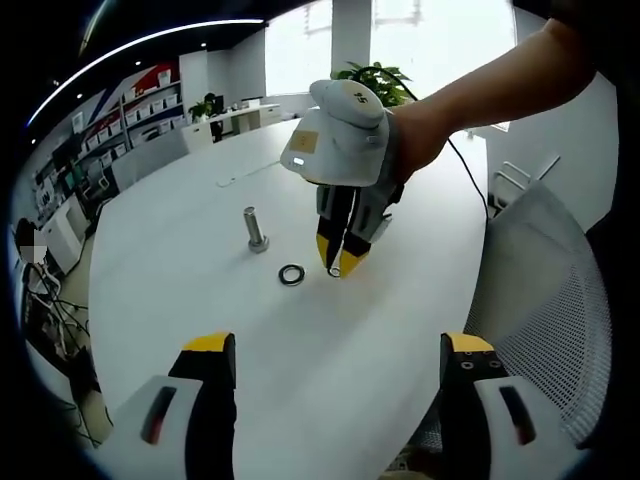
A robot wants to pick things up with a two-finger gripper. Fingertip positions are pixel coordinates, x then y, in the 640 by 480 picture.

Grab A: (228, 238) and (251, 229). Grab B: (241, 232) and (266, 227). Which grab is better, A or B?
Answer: B

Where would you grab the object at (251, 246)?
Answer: [[242, 232], [265, 224]]

